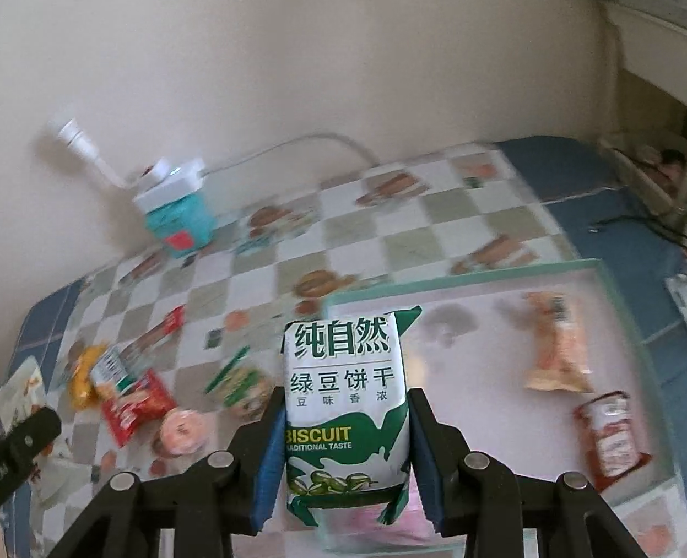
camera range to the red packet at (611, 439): 17.6 centimetres
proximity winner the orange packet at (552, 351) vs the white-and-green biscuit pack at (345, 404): The white-and-green biscuit pack
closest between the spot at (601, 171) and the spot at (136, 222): The spot at (601, 171)
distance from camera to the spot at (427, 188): 44.8 centimetres
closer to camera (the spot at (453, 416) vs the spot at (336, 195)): The spot at (453, 416)
